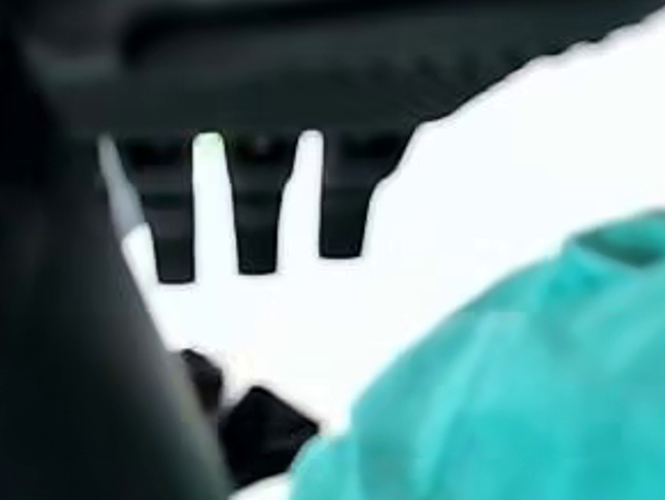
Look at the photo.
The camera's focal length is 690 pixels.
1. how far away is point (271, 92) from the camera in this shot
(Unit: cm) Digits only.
6.8
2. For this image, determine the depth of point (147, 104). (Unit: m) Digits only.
0.066
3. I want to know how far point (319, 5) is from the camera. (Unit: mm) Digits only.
53
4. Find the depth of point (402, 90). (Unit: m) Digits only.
0.071
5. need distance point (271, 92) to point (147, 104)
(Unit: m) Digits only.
0.012
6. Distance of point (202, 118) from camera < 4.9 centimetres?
No
